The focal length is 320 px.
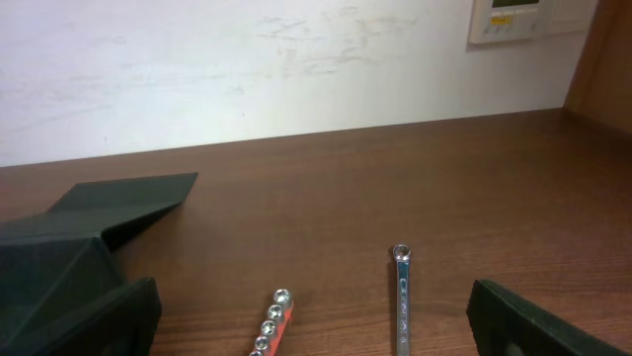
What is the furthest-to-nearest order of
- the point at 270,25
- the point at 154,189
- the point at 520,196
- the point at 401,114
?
the point at 401,114, the point at 270,25, the point at 154,189, the point at 520,196

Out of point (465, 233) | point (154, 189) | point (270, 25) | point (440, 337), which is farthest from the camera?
point (270, 25)

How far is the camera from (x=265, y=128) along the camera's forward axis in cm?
61.9

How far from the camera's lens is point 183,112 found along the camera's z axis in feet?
1.929

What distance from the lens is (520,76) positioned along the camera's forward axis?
0.612 metres

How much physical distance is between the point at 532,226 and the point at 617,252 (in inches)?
2.86

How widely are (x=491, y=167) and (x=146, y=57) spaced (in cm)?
58.0

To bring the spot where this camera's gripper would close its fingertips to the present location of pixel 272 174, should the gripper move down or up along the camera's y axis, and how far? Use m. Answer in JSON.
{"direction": "up", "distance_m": 0.038}

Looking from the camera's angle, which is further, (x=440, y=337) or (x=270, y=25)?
(x=270, y=25)

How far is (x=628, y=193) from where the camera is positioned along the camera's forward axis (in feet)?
1.303

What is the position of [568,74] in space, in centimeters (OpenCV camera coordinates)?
(49.8, -19.9, 61.9)

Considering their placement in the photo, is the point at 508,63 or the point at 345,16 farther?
the point at 508,63

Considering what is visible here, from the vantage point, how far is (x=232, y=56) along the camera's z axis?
21.62 inches

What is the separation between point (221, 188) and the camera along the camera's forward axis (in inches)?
18.97

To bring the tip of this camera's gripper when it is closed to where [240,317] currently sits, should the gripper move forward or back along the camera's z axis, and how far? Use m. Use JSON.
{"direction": "forward", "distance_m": 0.194}

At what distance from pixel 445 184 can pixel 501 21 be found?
0.322 meters

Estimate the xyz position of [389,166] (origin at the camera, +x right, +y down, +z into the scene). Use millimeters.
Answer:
(119, -16, 498)

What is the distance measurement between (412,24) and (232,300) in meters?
0.515

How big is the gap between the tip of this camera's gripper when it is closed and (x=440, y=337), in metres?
0.216

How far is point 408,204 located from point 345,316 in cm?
18.5

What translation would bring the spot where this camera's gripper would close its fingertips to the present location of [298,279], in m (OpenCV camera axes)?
(-0.014, 0.068, 0.227)

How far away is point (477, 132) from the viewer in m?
0.582

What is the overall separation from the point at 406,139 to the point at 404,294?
0.344m

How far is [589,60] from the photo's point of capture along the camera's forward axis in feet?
1.916

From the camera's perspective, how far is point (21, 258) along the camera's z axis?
0.283 metres

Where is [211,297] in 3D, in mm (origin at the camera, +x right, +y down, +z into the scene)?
(-99, 117, 311)

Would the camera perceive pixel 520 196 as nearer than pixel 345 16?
Yes
